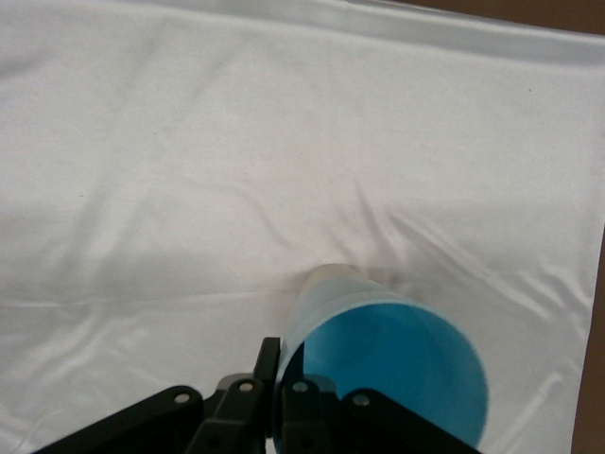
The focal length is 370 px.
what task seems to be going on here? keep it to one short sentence the gripper seems to be picking up or placing a cup.
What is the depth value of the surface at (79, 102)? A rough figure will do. About 38 cm
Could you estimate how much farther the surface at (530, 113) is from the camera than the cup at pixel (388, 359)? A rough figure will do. About 29 cm
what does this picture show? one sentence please a black robot gripper is holding the rim of a blue cup over a wrinkled white cloth on a brown surface.
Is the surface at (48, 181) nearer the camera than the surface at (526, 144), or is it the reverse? The surface at (48, 181)
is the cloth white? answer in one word yes
